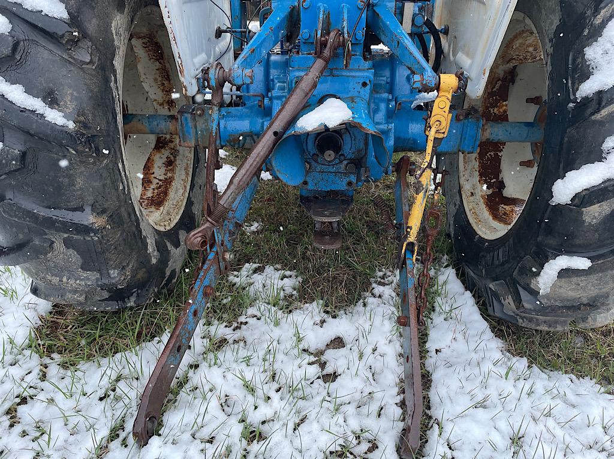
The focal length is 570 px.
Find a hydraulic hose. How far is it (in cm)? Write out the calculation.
Position in the image: (435, 44)
Edge pixels: (428, 18), (438, 72)
Size in the image = √((438 − 428)² + (72 − 18)²) = 55 px
True size ≈ 20.4 cm
Distance from the camera = focal length × true size ÷ size in the image = 570 × 20.4 ÷ 55 = 211.4 cm
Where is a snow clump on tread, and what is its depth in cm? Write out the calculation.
Position in the image: (557, 268)
Edge pixels: (537, 283), (583, 256)
Size in the image = √((583 − 537)² + (283 − 256)²) = 53 px
True size ≈ 14.0 cm
Distance from the camera = focal length × true size ÷ size in the image = 570 × 14.0 ÷ 53 = 150.6 cm
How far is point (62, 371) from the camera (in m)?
1.677
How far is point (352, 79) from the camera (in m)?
1.578
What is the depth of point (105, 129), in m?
1.460
